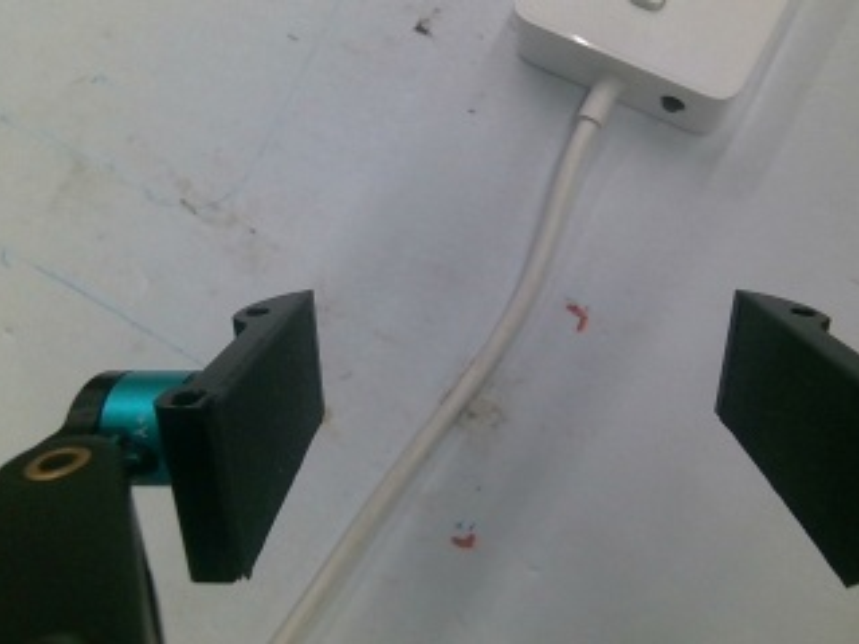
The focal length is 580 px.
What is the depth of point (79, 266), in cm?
25.7
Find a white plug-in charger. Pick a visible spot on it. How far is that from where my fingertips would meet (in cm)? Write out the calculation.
Where the fingertips would meet: pixel (519, 360), depth: about 11.4 cm
White plug-in charger: pixel (685, 49), depth: about 19.6 cm
Ahead = object depth - fingertip depth = 19.6 - 11.4 = 8.2 cm
Right of the fingertips: about 6.3 cm
Down from the fingertips: about -10.0 cm
Straight-line distance = sqrt(ahead^2 + right^2 + down^2) = sqrt(8.2^2 + 6.3^2 + (-10.0)^2) = 14.4 cm
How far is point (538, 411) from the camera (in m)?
0.222
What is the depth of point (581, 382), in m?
0.220
